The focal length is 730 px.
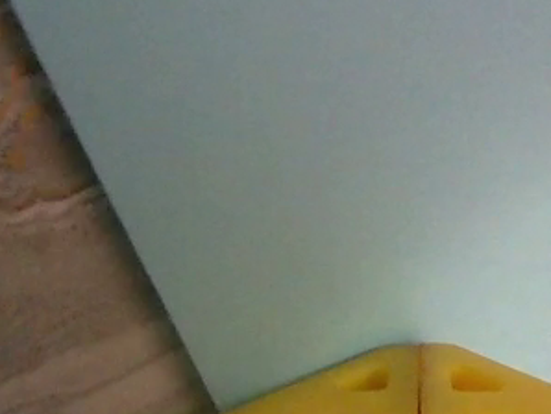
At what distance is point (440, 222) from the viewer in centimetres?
8.2

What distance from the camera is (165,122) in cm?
6.5

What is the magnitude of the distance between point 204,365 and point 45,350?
1.6 cm

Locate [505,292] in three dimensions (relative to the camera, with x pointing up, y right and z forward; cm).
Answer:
(-1.1, 2.9, 9.1)

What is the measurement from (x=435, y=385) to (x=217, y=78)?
40 millimetres

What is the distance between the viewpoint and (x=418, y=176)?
0.078m

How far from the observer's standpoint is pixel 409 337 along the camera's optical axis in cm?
8.8

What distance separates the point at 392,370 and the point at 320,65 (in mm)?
36

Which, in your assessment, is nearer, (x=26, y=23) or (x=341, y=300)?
(x=26, y=23)

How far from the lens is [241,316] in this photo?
78 mm

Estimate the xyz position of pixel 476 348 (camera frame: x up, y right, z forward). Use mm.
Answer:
(-18, 26, 93)

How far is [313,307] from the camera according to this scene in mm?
80

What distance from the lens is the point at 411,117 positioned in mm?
74

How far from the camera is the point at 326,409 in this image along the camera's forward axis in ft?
0.251

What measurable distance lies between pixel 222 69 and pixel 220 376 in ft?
0.110

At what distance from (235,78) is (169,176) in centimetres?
1.1

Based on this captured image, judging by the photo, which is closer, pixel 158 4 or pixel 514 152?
pixel 158 4

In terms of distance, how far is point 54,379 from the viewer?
0.235 ft

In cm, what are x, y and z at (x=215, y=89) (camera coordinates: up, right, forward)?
(1.0, -0.5, 6.5)
